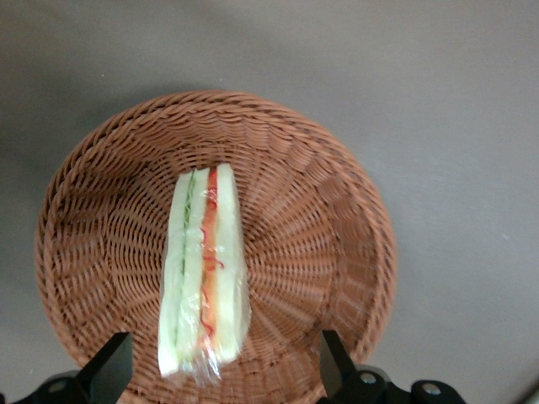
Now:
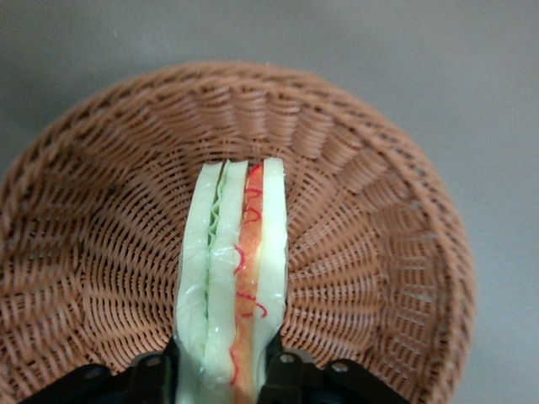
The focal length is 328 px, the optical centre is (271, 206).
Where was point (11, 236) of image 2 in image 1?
[55, 236]
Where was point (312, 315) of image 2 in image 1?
[281, 269]
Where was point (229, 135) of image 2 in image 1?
[198, 141]
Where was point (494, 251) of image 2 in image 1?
[426, 203]
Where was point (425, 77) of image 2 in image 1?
[348, 71]
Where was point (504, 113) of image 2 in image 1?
[418, 90]
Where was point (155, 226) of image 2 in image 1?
[155, 217]
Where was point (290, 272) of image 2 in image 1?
[260, 239]
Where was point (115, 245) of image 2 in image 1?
[129, 235]
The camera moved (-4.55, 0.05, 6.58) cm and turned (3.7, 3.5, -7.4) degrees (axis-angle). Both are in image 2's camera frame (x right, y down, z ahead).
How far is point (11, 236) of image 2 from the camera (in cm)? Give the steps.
In image 1: (55, 236)
Lens distortion: small
Corrected for the turn = (55, 236) rotated by (-3.7, -3.5, 7.4) degrees = (20, 228)
Disparity in x = 20 - 11 = 9 px, too small to triangulate
Depth ≈ 18.4 cm
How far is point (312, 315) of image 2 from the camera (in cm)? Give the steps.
In image 1: (281, 269)
Lens distortion: small
Corrected for the turn = (281, 269) rotated by (-3.7, -3.5, 7.4) degrees = (251, 291)
Disparity in x = 251 - 312 = -61 px
Pixels from centre = 251 - 271 = -20 px
Depth = (focal length × move right - pixels from centre × move ahead) / disparity = (328 × (-4.55) - (-20) × 6.58) / (-61) = (-1492.4 - (-131.6)) / (-61) = -1360.8 / (-61) = 22.3 cm
